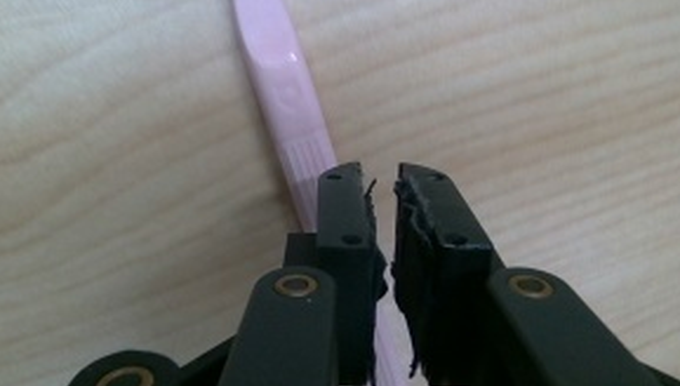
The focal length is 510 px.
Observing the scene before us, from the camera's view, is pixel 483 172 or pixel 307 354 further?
pixel 483 172

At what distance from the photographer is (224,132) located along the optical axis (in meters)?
0.115

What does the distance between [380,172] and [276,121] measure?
0.028 metres

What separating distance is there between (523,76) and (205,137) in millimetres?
80

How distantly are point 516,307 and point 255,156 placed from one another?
0.070 m

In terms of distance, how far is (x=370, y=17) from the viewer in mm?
119

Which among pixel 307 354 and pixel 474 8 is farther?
pixel 474 8

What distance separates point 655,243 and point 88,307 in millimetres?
153

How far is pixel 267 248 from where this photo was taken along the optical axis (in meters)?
0.122

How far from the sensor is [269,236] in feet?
0.399

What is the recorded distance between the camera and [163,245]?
0.381ft

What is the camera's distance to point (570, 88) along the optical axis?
13.4cm

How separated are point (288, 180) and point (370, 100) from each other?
1.07 inches

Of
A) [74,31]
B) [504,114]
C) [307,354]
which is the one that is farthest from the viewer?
[504,114]

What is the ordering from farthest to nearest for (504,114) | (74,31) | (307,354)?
(504,114) → (74,31) → (307,354)

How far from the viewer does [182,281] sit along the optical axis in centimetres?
11.8

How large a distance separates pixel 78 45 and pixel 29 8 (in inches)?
0.45

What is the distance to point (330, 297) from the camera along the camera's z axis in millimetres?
70

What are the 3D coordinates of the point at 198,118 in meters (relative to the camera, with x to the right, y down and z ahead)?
(-0.031, -0.016, 0.113)

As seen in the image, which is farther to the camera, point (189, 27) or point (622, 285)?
point (622, 285)

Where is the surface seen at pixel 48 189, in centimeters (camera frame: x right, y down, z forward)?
(-6.3, -0.1, 10.8)

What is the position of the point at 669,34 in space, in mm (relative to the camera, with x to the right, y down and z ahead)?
(88, -43, 139)

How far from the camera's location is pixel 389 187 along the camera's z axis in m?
0.127
